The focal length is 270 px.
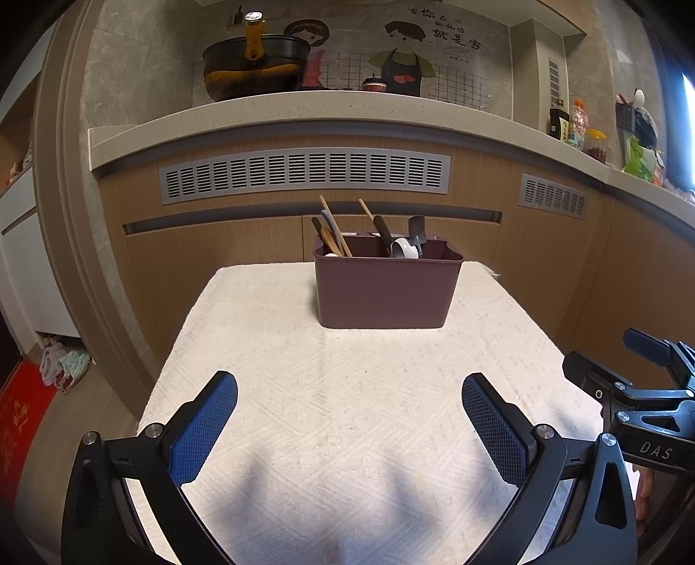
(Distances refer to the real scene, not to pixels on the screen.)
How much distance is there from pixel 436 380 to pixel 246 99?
1.702 ft

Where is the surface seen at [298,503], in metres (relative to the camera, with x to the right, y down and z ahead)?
(-0.040, 0.167, 0.162)

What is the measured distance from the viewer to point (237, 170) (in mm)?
434

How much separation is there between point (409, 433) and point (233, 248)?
0.474 meters

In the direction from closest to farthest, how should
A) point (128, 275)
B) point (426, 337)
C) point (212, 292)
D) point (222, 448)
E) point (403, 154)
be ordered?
point (222, 448), point (426, 337), point (212, 292), point (403, 154), point (128, 275)

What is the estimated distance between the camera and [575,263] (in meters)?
0.606

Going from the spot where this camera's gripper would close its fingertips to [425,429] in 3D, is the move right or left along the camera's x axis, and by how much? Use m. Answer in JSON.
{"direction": "right", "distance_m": 0.074}

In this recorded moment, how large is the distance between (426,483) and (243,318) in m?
0.314

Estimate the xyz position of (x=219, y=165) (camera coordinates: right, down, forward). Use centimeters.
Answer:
(-24.7, -24.5, 42.4)

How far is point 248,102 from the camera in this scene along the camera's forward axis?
13.82 inches

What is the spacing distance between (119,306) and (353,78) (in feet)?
3.560

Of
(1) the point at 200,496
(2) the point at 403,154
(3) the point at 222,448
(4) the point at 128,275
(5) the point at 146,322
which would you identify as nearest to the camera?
(1) the point at 200,496

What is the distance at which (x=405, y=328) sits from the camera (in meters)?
0.360

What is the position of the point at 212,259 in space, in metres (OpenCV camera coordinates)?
(-0.294, -0.075, 0.521)

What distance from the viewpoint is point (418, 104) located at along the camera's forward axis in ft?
1.237

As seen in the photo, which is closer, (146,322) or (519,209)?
(519,209)

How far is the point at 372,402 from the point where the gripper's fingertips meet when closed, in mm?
148

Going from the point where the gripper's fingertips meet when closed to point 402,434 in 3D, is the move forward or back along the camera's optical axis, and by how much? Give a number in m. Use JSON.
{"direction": "forward", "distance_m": 0.092}

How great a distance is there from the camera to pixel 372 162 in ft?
1.487

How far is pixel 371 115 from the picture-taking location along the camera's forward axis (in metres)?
0.387

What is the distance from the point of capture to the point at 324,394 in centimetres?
26.4

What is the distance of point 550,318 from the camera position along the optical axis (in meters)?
0.710

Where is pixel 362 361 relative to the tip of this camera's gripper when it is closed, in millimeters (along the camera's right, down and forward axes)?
(16, 45, 176)

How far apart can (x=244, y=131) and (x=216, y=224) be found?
0.195 metres

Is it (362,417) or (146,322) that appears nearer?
(362,417)

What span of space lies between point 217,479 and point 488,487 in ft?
0.773

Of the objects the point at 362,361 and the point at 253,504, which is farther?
the point at 362,361
